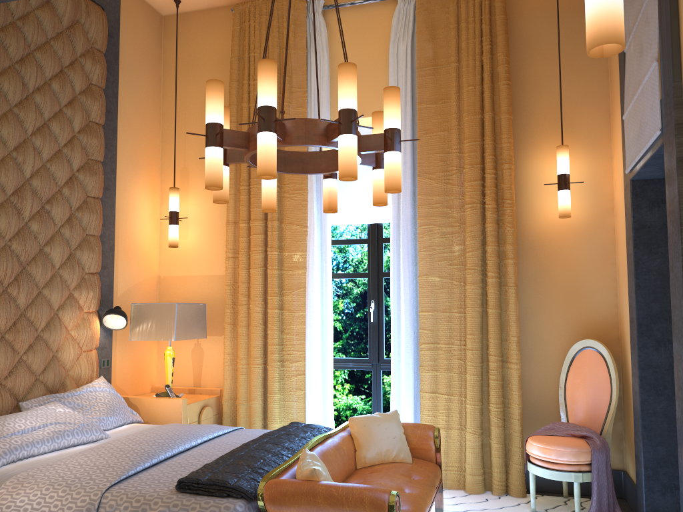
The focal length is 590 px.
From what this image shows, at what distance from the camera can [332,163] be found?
3.36 m

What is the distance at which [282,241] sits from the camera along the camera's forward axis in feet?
16.4

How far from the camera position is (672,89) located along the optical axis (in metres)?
2.67

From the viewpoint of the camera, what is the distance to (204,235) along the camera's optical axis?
5380mm

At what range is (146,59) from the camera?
539cm

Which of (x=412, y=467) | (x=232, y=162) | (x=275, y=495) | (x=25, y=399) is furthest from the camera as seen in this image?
(x=25, y=399)

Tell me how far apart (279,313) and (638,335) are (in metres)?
2.69

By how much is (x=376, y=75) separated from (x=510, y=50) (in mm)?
1101

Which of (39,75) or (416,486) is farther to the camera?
(39,75)

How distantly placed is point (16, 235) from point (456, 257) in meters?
3.10

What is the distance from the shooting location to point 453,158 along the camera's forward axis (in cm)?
465

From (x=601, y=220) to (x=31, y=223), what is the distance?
4060mm

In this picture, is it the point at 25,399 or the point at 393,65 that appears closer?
the point at 25,399

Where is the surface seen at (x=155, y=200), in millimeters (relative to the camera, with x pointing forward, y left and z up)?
(5466, 1723, 630)

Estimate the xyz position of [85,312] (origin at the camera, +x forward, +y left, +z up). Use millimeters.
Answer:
(4444, 1927, -330)

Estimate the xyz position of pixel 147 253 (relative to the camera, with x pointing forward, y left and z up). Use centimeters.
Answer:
(533, 175, 13)

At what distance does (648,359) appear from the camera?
3569mm

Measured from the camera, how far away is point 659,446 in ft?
11.5

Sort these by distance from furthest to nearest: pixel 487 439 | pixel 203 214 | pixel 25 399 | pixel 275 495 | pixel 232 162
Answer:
pixel 203 214
pixel 487 439
pixel 25 399
pixel 232 162
pixel 275 495

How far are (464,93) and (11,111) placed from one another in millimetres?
3210

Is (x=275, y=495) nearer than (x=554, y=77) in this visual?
Yes

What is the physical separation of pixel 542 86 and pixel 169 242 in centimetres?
336

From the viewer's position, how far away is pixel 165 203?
217 inches
